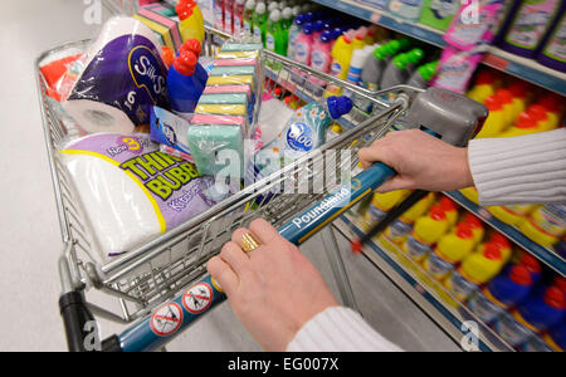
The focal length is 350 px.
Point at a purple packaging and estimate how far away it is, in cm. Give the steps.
Location: (123, 71)
Endpoints: (116, 18), (133, 123)
Size in pixels = sqrt((133 - 116)^2 + (123 - 18)^2) = 106 px
True size ≈ 19.1 cm
Distance from the camera = focal length * true size / size in pixels = 350 * 19.1 / 106 = 63.1 cm
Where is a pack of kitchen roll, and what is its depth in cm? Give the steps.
Location: (132, 189)
Endpoints: (59, 160), (206, 209)
Size in pixels = sqrt((206 - 59)^2 + (209 - 160)^2) = 155 px
True size ≈ 25.6 cm
Distance from the camera = focal length * true size / size in pixels = 350 * 25.6 / 155 = 57.8 cm
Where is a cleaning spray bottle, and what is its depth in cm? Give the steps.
Location: (301, 133)
Endpoints: (255, 172), (346, 97)
Size in pixels = sqrt((346 - 255)^2 + (172 - 97)^2) = 118 px
True size ≈ 21.9 cm
Distance from the camera = focal length * true size / size in pixels = 350 * 21.9 / 118 = 65.0 cm
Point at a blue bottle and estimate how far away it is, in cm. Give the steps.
Location: (184, 84)
Endpoints: (184, 52), (184, 116)
Size in pixels = 116 - 52 = 64 px
True size ≈ 12.0 cm
Distance from the camera = focal length * true size / size in pixels = 350 * 12.0 / 64 = 65.6 cm
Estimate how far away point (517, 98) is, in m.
0.733
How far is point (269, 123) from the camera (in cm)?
84.1
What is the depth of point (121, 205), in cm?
55.1
